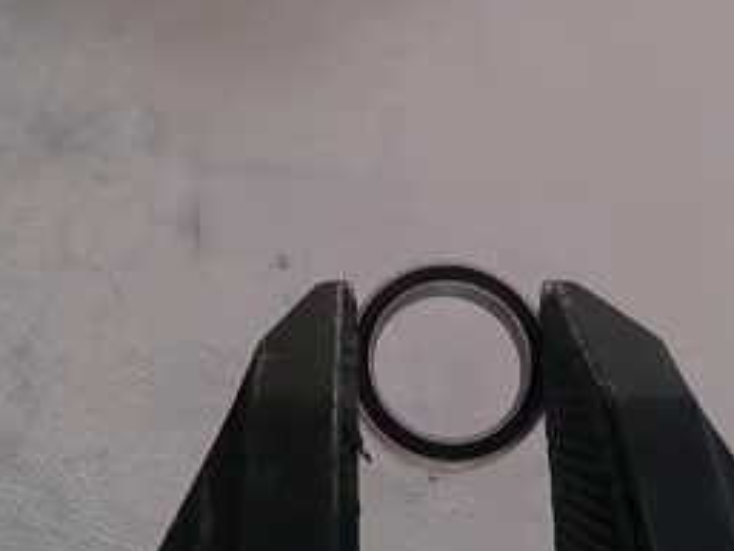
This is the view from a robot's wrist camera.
Q1. Work out how far pixel column 672, row 435 is from the camera's viewpoint.
A1. The depth is 8 centimeters.

Q2. Range to pixel column 329, row 401?
A2. Depth: 8 centimeters.

Q3. closest to cam between pixel column 601, row 15 and pixel column 258, row 443?
A3. Pixel column 258, row 443.

Q4. closer one? pixel column 204, row 492 / pixel column 9, row 304
A4. Pixel column 204, row 492 is nearer the lens.

Q5. How far off is pixel column 112, row 269 from whoever took this picture?
A5. Maybe 18 centimeters.

